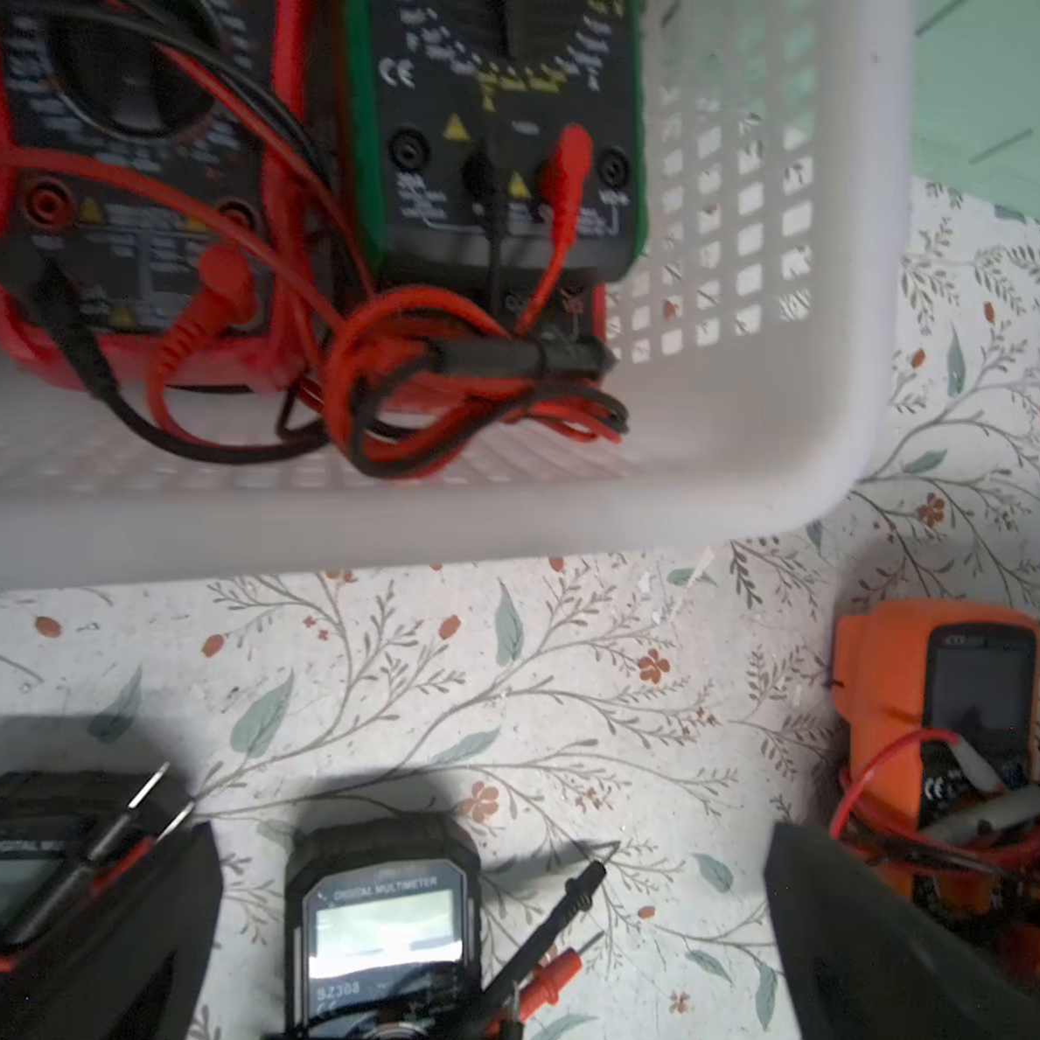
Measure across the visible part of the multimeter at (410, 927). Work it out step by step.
Physical size ≈ 6.3 cm
Edge pixels: (287, 927), (480, 927)
Apparent size = 480 − 287 = 193 px
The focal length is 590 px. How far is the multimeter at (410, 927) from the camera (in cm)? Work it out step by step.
Depth = focal length × physical size ÷ apparent size = 590 × 6.3 ÷ 193 = 19.3 cm
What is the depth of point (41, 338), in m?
0.14
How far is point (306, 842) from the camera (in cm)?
20.3
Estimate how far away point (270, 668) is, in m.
0.21
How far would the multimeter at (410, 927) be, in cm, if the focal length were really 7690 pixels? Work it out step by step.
Depth = focal length × physical size ÷ apparent size = 7690 × 6.3 ÷ 193 = 251.0 cm
